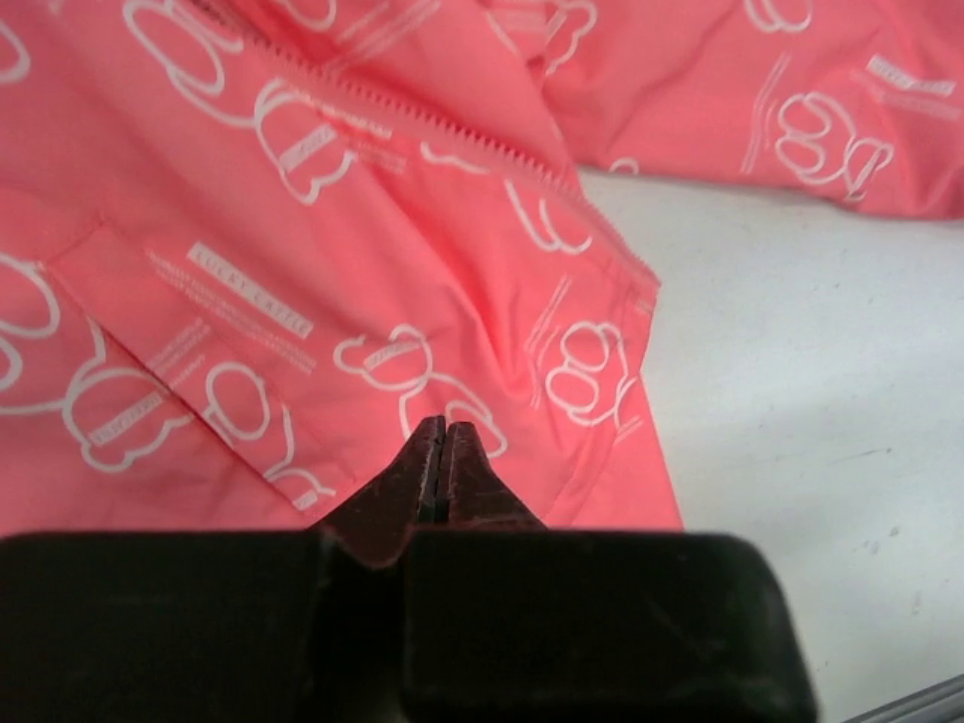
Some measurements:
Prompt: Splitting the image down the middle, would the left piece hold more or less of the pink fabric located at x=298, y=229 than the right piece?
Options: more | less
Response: more

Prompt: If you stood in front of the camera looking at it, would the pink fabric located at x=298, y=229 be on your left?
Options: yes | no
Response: no

